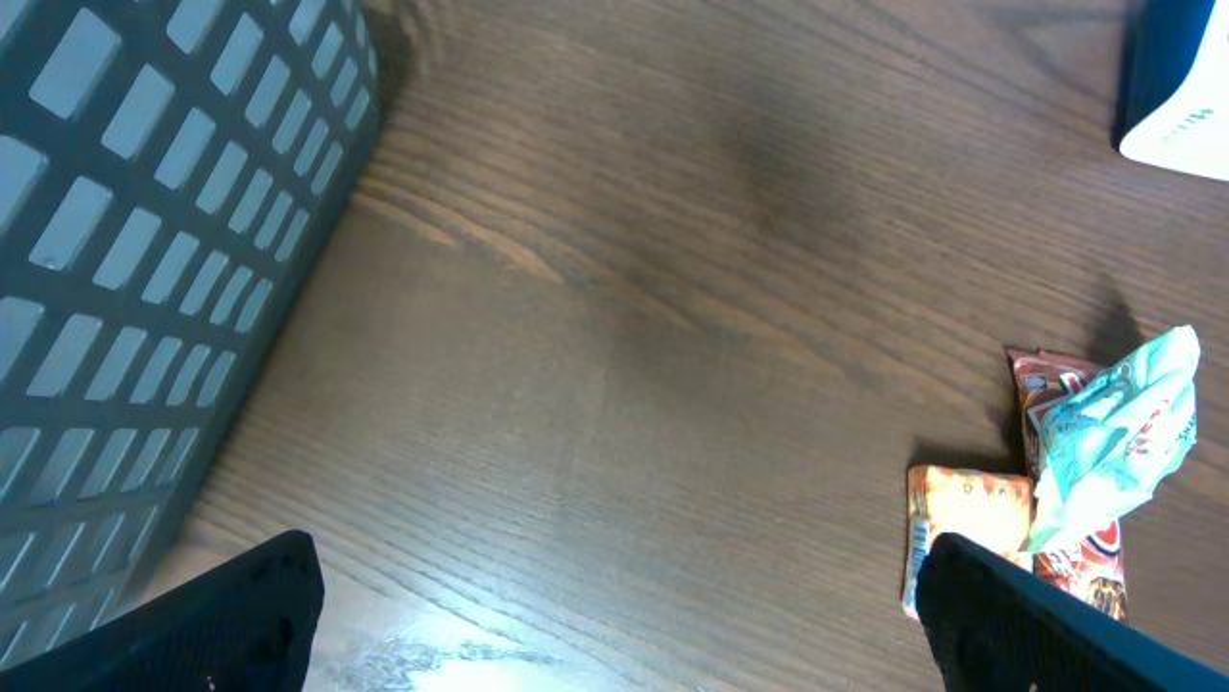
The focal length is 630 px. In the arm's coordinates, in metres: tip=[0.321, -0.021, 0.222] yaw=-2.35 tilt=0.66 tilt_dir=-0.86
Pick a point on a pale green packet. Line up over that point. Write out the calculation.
Pale green packet: pixel (1120, 425)
Going straight down, the gripper lands at: (588, 502)
Offset right in the image ≈ 0.248 m
Offset up in the image ≈ 0.037 m
Image right, in the arm's axes = (cos(yaw), sin(yaw)) = (cos(-2.35), sin(-2.35)) = (-0.703, -0.711)
Image up, in the arm's axes = (-sin(yaw), cos(yaw)) = (0.711, -0.703)
Move = offset right * image right + offset up * image up = 0.248 * (-0.703, -0.711) + 0.037 * (0.711, -0.703) = (-0.148, -0.202) m
New position = tip + move = (0.321, -0.021) + (-0.148, -0.202) = (0.173, -0.223) m
Distance to move = sqrt((-0.148)^2 + (-0.202)^2) = 0.250 m
Lined up to begin with (within 0.02 m)? 0.250 >= 0.02, so no
